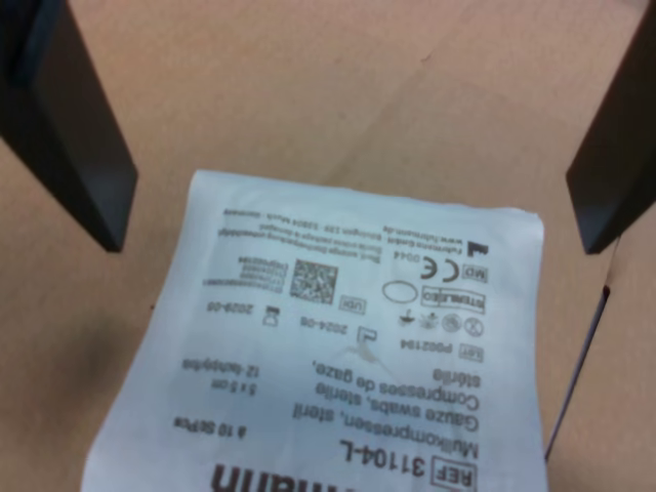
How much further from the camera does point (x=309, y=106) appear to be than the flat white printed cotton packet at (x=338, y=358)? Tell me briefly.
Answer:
0.076 metres more distance.
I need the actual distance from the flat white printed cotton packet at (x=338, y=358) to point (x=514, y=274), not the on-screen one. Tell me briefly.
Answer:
~0.040 metres
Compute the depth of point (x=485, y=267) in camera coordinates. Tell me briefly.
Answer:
Roughly 0.124 metres from the viewpoint.
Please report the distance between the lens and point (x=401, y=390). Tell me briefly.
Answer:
Depth: 0.109 metres.
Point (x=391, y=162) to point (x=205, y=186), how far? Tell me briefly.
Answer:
About 0.062 metres apart.
